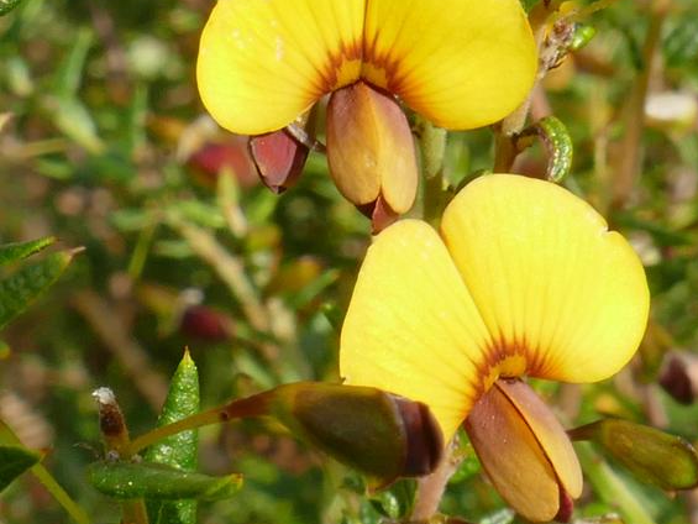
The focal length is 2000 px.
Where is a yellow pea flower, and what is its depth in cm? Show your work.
Pixel: (498, 325)
Edge pixels: (486, 177), (520, 513)
Apparent size = √((520 - 486)² + (513 - 177)²) = 338 px
True size ≈ 1.3 cm
Distance = focal length · true size / apparent size = 2000 · 1.3 / 338 = 7.7 cm
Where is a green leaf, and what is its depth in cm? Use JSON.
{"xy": [176, 456], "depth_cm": 8.1}
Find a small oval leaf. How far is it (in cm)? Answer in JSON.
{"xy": [159, 482], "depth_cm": 7.0}
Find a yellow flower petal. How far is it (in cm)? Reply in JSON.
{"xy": [288, 24], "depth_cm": 7.9}
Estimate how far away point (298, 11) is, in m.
0.079
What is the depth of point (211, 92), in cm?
7.7
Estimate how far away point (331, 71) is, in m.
0.081
